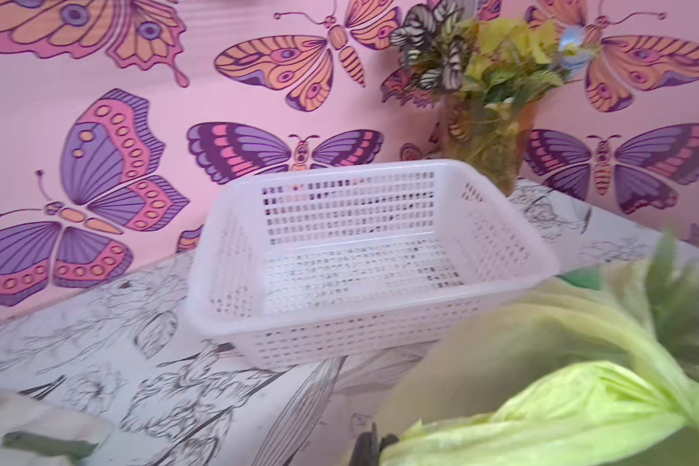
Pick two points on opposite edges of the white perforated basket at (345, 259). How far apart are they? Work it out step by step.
True size ≈ 35.5 cm
Edge pixels: (189, 280), (540, 238)
Size in pixels = sqrt((540 - 189)^2 + (280 - 238)^2) = 354 px
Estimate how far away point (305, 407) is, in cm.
34.3
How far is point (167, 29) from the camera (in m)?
0.43
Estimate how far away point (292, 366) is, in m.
0.38
